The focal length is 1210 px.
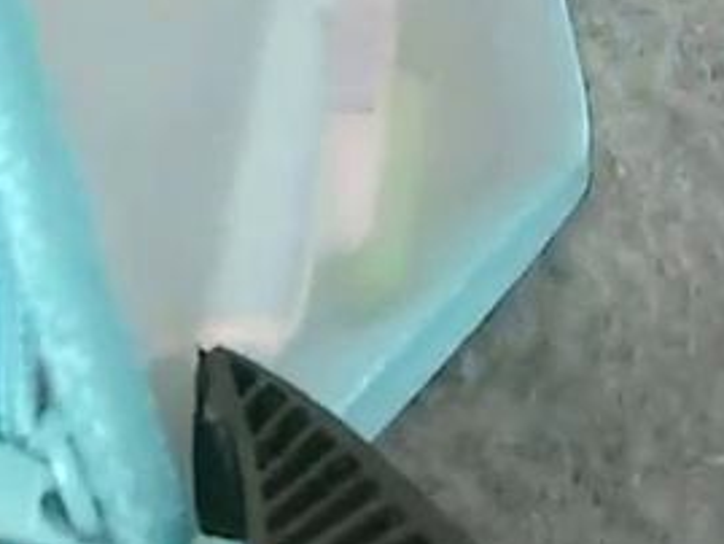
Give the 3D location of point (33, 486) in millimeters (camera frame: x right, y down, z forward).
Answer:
(-28, 18, 103)

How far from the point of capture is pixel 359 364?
0.226 m

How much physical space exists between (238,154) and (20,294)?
109 mm

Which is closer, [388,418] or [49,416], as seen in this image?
[49,416]

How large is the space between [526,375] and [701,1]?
9.4 cm

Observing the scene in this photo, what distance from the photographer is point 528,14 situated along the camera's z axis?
26.0 cm

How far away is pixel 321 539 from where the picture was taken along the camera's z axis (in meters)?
0.104

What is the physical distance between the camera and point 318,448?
11.7 cm

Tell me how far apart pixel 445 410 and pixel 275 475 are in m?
0.150

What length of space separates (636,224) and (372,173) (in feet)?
0.246

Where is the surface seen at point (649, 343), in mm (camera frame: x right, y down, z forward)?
(61, 15, 273)

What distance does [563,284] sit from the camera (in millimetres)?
268

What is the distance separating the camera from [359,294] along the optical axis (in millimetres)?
224

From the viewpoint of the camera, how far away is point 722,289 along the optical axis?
0.278 meters

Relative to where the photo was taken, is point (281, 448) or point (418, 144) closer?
point (281, 448)

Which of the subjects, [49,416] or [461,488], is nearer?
[49,416]

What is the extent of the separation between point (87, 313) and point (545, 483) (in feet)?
0.586

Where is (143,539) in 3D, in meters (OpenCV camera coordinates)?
(-0.019, 0.024, 0.108)

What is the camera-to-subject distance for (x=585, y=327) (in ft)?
0.882

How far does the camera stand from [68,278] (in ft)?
0.328

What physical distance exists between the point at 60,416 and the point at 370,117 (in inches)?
5.21
